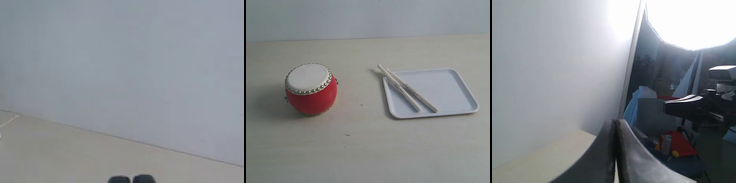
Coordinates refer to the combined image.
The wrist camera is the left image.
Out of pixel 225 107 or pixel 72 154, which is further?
pixel 72 154

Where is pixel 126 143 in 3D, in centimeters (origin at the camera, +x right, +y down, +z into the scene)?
(1.1, 13.2, 97.7)

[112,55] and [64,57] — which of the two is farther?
[64,57]

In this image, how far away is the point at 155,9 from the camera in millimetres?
764

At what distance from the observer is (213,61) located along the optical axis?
0.74m

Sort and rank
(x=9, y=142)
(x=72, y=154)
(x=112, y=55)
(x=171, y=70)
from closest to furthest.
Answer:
(x=171, y=70) < (x=112, y=55) < (x=72, y=154) < (x=9, y=142)

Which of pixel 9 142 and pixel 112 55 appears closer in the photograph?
pixel 112 55

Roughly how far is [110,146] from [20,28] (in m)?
0.39

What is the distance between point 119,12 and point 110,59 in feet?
0.41

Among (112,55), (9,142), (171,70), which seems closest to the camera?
(171,70)

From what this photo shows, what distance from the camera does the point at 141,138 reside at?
0.96 meters

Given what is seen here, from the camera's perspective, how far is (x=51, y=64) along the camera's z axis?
1.03m

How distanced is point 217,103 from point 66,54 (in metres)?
0.40

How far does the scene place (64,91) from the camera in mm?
1051

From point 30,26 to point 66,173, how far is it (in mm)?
387

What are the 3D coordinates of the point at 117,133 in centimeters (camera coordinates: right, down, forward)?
(-1.1, 11.0, 100.7)

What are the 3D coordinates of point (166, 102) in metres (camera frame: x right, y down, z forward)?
(0.099, 0.024, 0.859)

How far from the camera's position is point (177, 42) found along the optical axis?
0.77m

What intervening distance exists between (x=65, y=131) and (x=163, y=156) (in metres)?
0.32

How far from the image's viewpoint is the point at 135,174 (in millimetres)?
855

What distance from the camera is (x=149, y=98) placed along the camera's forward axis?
88.1cm

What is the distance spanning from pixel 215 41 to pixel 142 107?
261mm

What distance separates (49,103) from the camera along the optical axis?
3.676 feet
